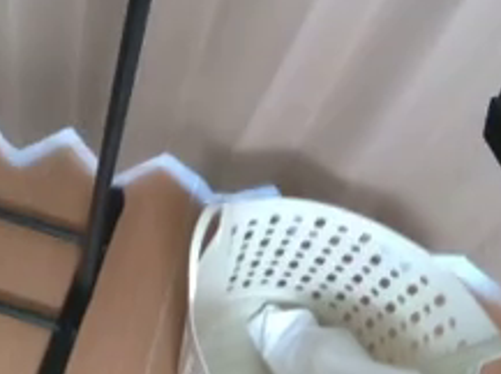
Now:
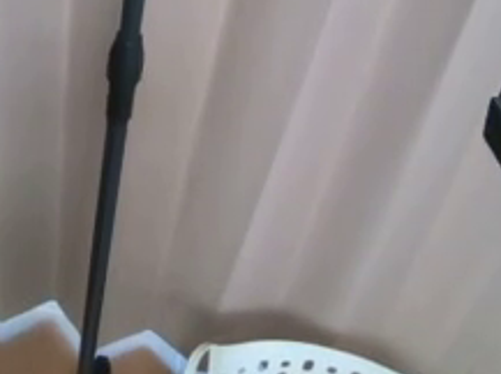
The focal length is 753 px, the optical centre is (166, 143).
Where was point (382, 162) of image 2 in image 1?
[424, 29]
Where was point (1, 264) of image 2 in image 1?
[19, 92]
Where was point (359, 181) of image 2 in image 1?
[396, 45]
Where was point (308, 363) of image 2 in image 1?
[319, 221]
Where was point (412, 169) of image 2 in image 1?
[455, 40]
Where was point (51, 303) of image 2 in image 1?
[69, 131]
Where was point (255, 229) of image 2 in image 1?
[281, 83]
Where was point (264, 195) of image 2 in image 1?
[294, 50]
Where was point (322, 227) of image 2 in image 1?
[351, 86]
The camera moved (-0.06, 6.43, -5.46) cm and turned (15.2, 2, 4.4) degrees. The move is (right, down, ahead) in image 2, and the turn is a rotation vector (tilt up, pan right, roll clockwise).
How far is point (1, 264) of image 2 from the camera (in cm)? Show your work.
Same point in image 1: (19, 92)
Lens distortion: small
Without the rotation = (19, 92) rotated by (-15.2, -2, -4.4) degrees = (-8, 307)
Shift in y = 307 - 264 = 43 px
Pixels from centre = 307 - 143 = 164 px
Depth = (focal length * move down - pixels from centre * move ahead) / shift = (753 * 6.43 - 164 * (-5.46)) / 43 = (4841.79 - (-895.44)) / 43 = 5737.23 / 43 = 133.4 cm
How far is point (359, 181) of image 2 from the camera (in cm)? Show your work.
Same point in image 1: (396, 45)
Lens distortion: small
Without the rotation = (396, 45) rotated by (-15.2, -2, -4.4) degrees = (367, 229)
Shift in y = 229 - 181 = 48 px
Pixels from centre = 229 - 143 = 86 px
Depth = (focal length * move down - pixels from centre * move ahead) / shift = (753 * 6.43 - 86 * (-5.46)) / 48 = (4841.79 - (-469.56)) / 48 = 5311.35 / 48 = 110.7 cm
